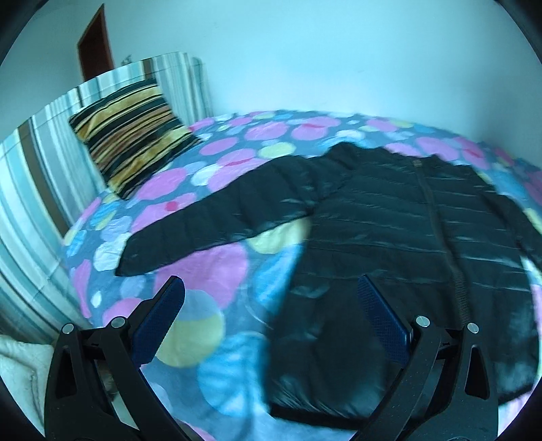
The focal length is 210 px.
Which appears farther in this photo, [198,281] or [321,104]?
[321,104]

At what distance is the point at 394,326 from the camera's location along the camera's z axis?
0.217 ft

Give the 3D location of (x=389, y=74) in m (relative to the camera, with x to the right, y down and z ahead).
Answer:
(0.459, -0.562, 0.572)

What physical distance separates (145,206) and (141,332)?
484mm

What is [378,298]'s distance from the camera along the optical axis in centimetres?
8.2

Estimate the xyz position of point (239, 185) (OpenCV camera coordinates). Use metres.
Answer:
(-0.062, -0.065, 0.399)

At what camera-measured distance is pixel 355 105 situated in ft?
2.397

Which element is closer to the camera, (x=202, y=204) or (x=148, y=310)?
(x=148, y=310)

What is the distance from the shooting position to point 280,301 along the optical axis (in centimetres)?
23.4

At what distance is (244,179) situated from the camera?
0.403 meters

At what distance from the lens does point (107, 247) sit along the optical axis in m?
0.342

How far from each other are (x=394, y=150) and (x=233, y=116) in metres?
0.769

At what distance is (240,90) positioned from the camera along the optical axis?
90.1 cm

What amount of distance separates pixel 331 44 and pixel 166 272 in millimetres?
925

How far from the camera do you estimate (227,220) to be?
0.352 meters

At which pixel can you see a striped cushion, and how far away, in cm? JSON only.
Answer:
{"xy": [132, 132], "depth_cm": 55.6}

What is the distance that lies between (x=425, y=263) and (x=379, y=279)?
6.9 cm

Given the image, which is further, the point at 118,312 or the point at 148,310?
the point at 118,312
